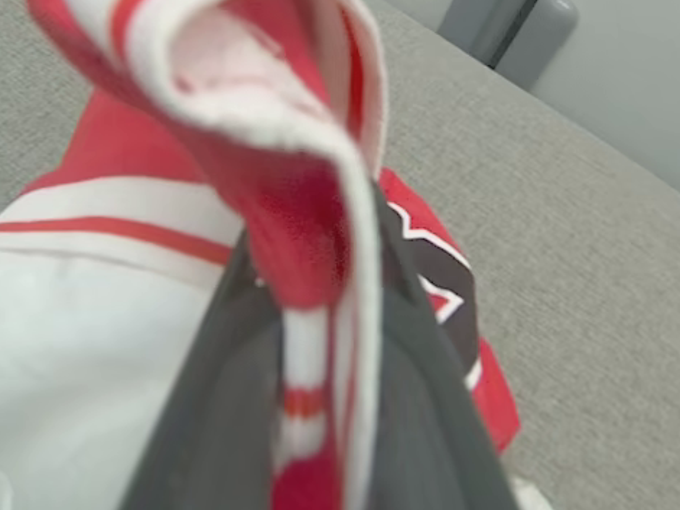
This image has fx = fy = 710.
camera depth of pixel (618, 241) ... 0.32m
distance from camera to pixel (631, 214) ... 0.34m
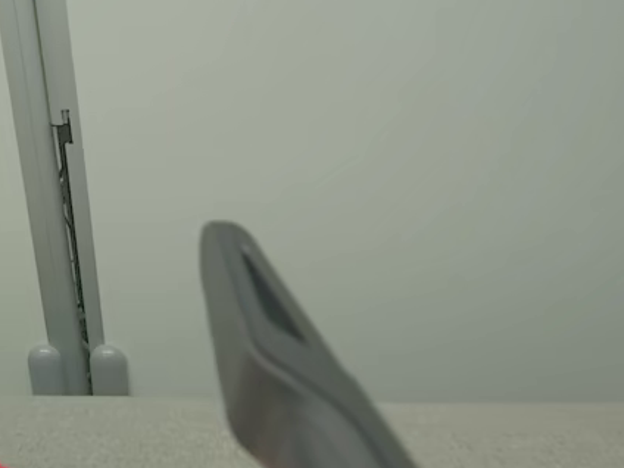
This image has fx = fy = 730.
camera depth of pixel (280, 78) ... 0.68m
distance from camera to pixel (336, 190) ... 0.72m
